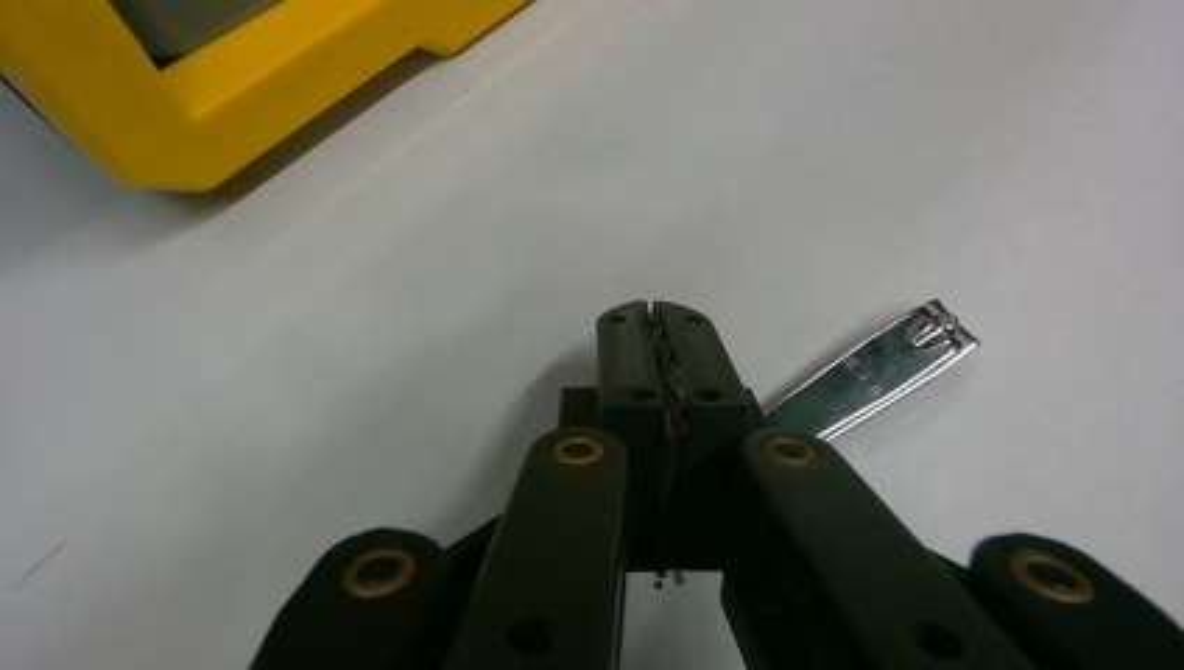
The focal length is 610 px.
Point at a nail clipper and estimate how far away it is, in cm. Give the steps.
Location: (872, 375)
Opposite edges: (852, 349), (888, 406)
Size in pixels = sqrt((888 - 852)^2 + (406 - 349)^2) = 67 px
True size ≈ 1.2 cm
Depth = focal length * true size / size in pixels = 610 * 1.2 / 67 = 10.9 cm
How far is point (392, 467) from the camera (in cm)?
10.6
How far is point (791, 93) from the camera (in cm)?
15.1
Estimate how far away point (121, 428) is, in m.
0.109
